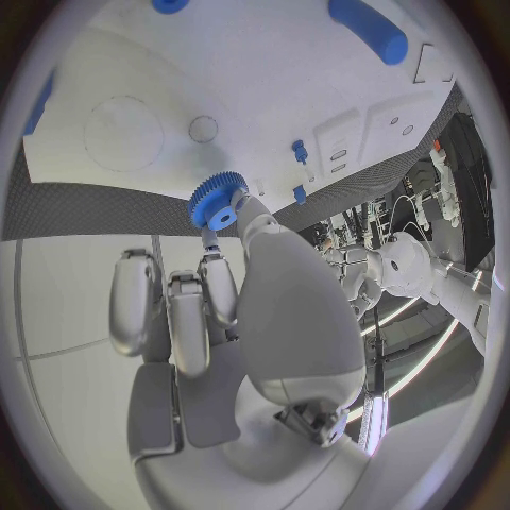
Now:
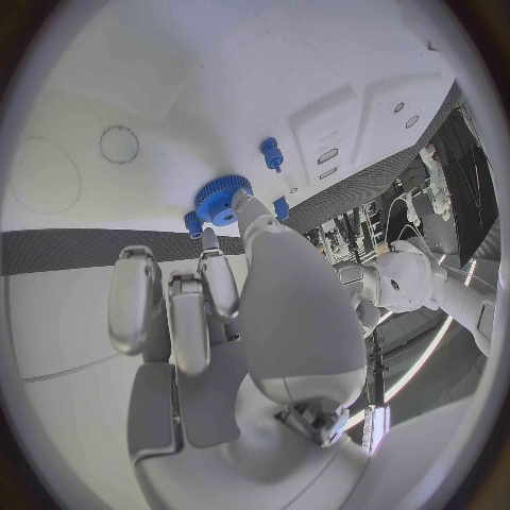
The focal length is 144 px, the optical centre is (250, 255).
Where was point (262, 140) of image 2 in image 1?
[294, 142]
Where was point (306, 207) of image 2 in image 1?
[319, 197]
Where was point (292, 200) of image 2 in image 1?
[309, 188]
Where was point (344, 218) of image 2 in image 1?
[353, 213]
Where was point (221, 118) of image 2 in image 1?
[272, 125]
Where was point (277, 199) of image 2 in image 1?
[297, 186]
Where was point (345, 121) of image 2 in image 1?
[352, 131]
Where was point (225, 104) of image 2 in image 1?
[277, 117]
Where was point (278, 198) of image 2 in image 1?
[298, 185]
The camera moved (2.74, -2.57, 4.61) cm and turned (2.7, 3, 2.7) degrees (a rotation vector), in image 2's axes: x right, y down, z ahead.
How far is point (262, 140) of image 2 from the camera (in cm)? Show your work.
In image 1: (294, 142)
Lens distortion: too large to triangulate
Depth ≈ 9.8 cm
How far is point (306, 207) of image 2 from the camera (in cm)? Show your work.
In image 1: (319, 197)
Lens distortion: too large to triangulate
Depth ≈ 30.6 cm
